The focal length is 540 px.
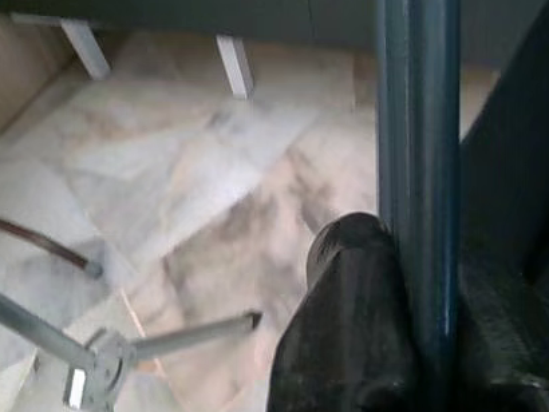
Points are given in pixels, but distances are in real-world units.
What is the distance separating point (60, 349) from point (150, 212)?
1.996 feet

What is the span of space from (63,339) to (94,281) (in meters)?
0.519

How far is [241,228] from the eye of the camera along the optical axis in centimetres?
103.4

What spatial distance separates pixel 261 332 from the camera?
0.886 m

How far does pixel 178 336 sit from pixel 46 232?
0.528m

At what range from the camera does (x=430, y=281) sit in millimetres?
62

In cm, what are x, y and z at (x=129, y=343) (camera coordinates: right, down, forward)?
(-16.4, 15.5, 61.1)

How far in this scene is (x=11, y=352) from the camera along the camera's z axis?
953 millimetres

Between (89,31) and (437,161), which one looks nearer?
(437,161)

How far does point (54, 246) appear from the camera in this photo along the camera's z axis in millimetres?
983

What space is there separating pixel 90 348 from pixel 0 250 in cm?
65.8

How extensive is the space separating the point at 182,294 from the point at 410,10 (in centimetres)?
93.1

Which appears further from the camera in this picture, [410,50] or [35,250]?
[35,250]

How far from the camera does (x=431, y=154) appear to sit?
0.209ft

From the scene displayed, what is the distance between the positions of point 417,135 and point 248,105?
4.002 ft

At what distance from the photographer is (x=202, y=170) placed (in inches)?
45.37

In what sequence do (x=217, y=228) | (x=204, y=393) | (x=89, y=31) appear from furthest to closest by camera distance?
(x=89, y=31) > (x=217, y=228) > (x=204, y=393)

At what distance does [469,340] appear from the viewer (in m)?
0.059

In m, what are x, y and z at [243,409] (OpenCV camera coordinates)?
(-0.048, 0.312, 0.806)

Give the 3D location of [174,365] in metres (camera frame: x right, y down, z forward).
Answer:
(-0.163, 0.262, 0.876)

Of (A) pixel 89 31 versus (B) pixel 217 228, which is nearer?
(B) pixel 217 228

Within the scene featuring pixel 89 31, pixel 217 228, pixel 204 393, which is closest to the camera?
pixel 204 393

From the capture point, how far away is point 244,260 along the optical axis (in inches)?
38.78
